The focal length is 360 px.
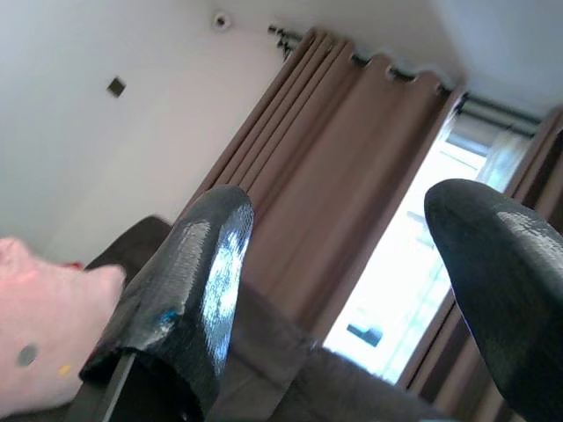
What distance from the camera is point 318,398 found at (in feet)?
3.163

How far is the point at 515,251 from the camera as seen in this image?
0.066 metres

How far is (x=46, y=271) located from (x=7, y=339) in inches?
5.95

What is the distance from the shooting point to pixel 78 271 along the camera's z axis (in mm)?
886

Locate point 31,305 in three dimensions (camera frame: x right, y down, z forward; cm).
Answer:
(-53.1, 20.8, 74.7)

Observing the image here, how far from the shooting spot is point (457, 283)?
0.085 m

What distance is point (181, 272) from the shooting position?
6.1 centimetres

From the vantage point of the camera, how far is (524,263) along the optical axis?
0.063 meters

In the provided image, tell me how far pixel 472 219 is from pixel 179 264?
0.063 metres

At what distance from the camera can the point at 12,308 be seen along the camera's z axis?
72.1 cm

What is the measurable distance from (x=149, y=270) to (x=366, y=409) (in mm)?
1057

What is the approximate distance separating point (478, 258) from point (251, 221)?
5.5 cm

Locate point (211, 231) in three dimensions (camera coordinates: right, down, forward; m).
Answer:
(-0.014, 0.005, 0.071)

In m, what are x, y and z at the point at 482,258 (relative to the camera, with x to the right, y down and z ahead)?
(0.042, 0.011, 0.075)

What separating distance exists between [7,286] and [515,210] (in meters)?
0.909

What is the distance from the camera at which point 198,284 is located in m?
0.061

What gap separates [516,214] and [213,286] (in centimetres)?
6.1

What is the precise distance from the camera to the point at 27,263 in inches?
30.19
